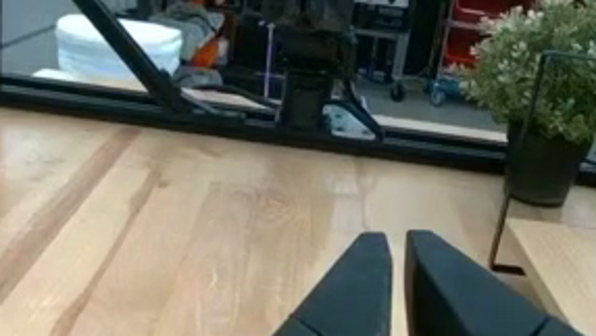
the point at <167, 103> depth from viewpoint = 75.6 cm
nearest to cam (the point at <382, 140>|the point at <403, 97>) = the point at <382, 140>
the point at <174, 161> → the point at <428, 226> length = 25.7 cm
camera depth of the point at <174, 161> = 67.6 cm
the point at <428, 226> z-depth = 61.0 cm
